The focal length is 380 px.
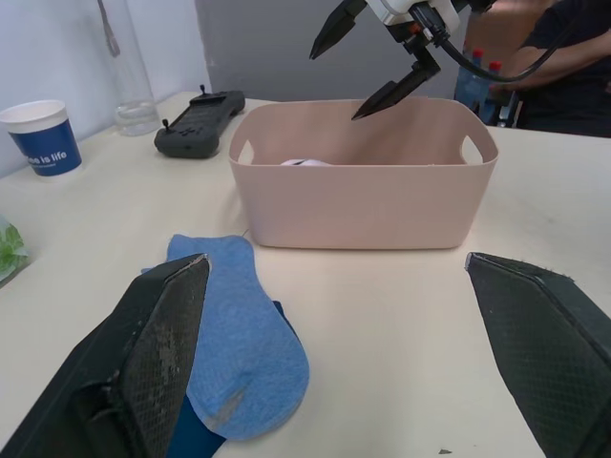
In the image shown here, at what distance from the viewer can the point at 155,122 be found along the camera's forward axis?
0.65 metres

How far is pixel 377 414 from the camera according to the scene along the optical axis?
0.24 metres

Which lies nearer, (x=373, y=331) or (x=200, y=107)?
(x=373, y=331)

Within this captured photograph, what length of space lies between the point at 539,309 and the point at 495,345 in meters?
0.02

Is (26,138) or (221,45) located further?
(221,45)

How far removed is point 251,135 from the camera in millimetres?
419

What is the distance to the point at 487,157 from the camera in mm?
314

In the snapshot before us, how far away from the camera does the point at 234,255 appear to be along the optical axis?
0.36 meters

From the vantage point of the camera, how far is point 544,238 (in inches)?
14.34

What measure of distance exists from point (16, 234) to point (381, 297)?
34.7cm

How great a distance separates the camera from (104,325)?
6.3cm

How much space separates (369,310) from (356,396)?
74 millimetres

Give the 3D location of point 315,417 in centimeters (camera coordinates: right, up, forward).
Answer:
(0.7, -11.9, 23.7)

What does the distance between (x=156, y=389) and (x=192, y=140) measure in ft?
1.65

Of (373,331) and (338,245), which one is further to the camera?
(338,245)

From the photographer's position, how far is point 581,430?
0.06 m

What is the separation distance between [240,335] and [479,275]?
0.704ft

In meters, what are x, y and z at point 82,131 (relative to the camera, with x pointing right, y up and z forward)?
(-0.372, 0.162, 0.629)

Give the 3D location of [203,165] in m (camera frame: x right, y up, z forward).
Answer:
(-0.141, 0.087, 0.529)

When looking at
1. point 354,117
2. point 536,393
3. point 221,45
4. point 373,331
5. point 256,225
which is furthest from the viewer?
point 221,45

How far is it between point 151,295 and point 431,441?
21.6 cm

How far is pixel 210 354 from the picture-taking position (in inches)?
10.44

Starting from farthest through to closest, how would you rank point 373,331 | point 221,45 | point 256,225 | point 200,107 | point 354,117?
1. point 221,45
2. point 200,107
3. point 354,117
4. point 256,225
5. point 373,331
